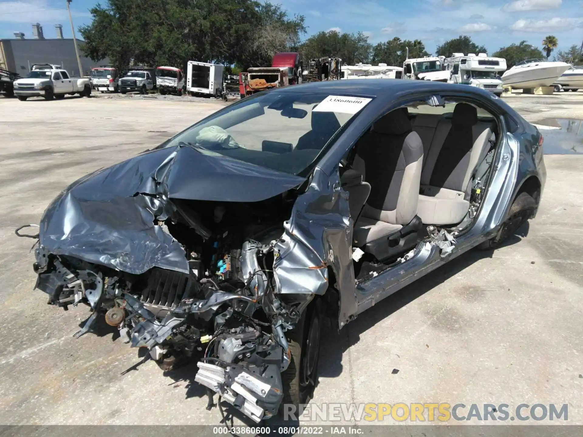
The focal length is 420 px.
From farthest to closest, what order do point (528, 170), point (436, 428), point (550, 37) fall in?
point (550, 37) → point (528, 170) → point (436, 428)

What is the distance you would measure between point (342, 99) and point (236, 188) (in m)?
1.17

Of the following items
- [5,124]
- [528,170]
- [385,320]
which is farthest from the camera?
[5,124]

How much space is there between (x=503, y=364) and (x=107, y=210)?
8.55ft

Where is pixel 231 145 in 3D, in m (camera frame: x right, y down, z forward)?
(-0.44, -0.54, 3.12)

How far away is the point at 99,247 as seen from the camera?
84.4 inches

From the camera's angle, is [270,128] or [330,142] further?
[270,128]

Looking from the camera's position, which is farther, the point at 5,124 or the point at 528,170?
the point at 5,124

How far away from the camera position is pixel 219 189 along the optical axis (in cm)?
218

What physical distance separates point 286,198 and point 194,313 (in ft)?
2.61

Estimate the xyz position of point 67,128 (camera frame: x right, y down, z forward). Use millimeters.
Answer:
(-6925, -2775, 12938)

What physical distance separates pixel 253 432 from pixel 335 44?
6586 centimetres

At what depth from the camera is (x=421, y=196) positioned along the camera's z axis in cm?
388

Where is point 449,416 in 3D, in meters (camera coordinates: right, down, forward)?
(0.88, 1.10, 2.32)

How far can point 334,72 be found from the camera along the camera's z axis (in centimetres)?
2705

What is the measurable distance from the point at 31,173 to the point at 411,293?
22.4ft

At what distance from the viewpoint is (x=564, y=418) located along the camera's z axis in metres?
2.29

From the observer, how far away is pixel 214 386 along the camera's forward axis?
74.5 inches

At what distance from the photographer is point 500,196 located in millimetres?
3746

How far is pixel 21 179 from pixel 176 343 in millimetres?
6381

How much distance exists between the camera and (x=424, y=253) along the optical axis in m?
3.15

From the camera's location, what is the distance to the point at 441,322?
3129mm

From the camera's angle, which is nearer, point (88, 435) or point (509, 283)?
point (88, 435)
